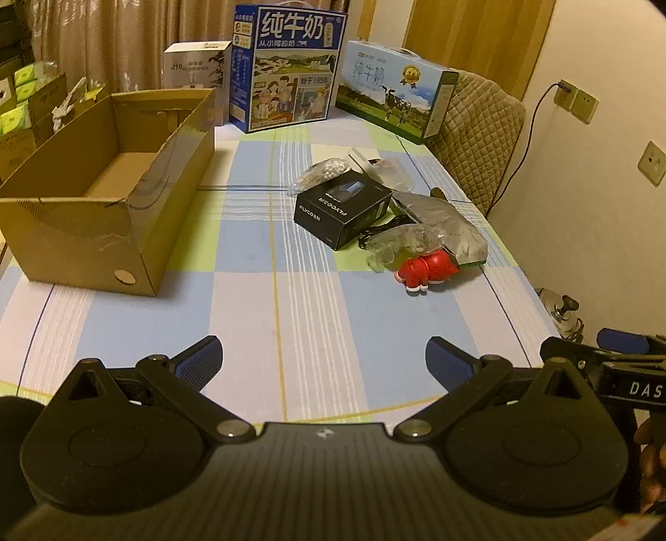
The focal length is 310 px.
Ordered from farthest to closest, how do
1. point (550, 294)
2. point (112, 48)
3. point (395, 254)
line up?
point (112, 48)
point (550, 294)
point (395, 254)

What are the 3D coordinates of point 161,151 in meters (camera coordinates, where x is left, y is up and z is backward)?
(0.169, 0.116, -0.275)

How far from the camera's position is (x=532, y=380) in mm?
74

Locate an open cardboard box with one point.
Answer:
(105, 195)

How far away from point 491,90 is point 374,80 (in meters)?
0.433

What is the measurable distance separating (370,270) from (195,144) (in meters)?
0.302

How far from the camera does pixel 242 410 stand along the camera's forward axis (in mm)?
246

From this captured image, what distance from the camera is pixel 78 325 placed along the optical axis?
0.258 meters

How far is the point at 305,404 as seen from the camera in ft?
0.856

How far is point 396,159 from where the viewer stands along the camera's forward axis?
63.2 cm

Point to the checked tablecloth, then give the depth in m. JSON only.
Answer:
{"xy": [291, 299], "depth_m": 0.341}

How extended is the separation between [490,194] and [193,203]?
3.430 feet

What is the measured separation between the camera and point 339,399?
0.270 metres

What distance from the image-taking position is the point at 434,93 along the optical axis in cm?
61.0

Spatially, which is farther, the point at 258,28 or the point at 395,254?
the point at 258,28

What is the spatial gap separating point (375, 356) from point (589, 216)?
0.841m

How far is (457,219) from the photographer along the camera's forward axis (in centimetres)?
40.9

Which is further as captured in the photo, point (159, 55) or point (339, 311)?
point (159, 55)

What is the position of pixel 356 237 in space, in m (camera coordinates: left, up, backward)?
(-0.043, 0.036, -0.432)
